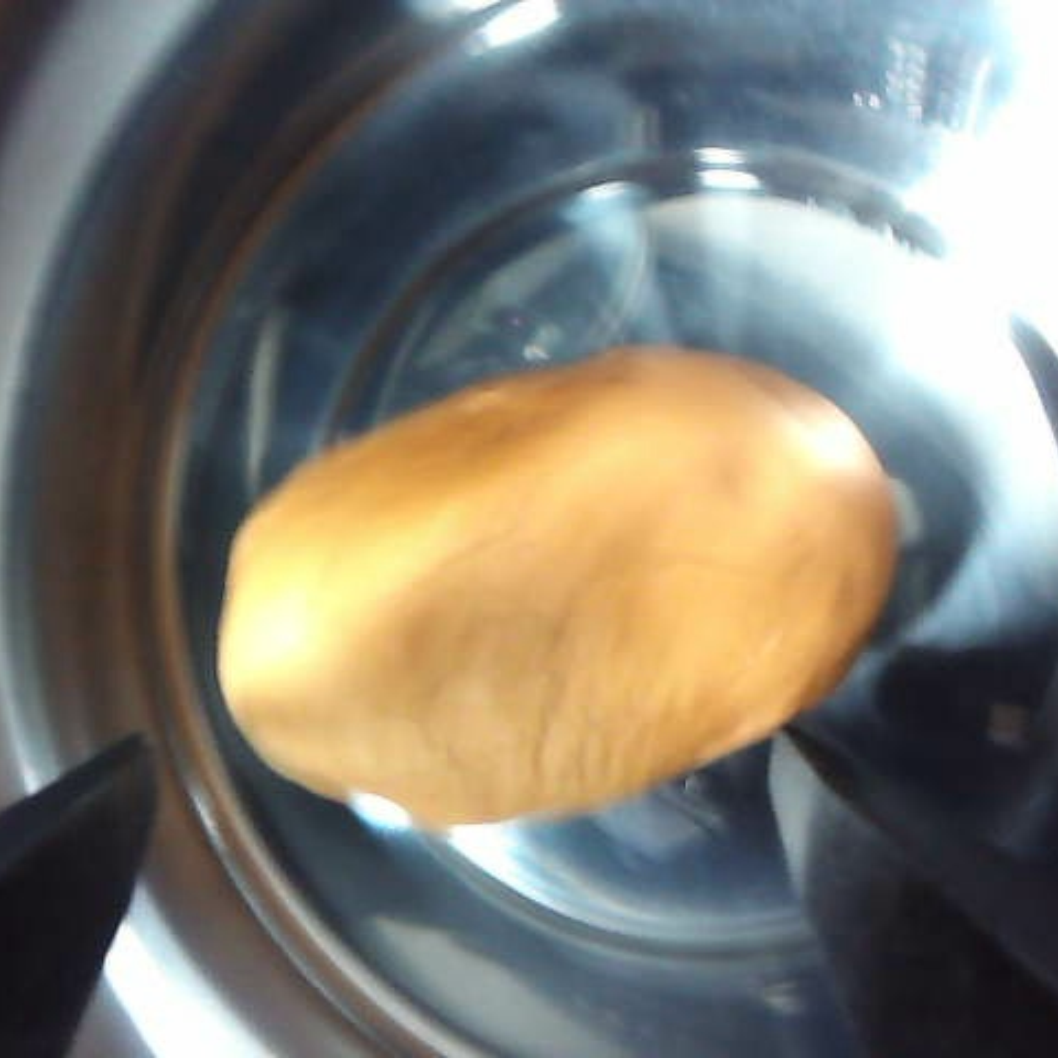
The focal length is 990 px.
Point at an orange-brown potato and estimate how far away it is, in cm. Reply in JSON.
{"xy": [569, 585], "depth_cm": 11.0}
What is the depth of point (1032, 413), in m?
0.143
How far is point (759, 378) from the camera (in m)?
0.118
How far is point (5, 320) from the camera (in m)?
0.158
